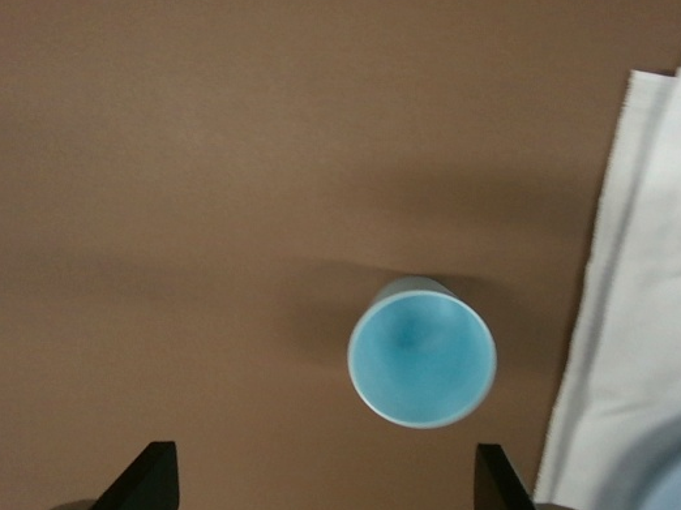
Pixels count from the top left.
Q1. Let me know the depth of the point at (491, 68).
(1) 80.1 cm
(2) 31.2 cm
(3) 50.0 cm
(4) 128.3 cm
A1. 2

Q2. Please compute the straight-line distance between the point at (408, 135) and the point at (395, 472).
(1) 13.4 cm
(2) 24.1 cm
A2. 2

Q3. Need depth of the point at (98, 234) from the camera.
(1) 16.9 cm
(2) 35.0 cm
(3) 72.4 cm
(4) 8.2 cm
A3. 2

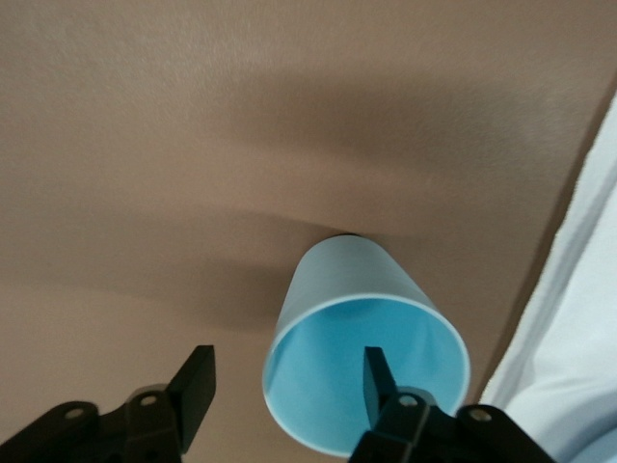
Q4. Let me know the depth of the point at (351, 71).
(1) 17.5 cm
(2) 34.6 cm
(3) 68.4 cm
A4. 1

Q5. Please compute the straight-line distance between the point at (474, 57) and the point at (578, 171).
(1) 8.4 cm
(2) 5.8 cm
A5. 1

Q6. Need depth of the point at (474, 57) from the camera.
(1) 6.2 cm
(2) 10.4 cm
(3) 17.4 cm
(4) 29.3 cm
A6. 3

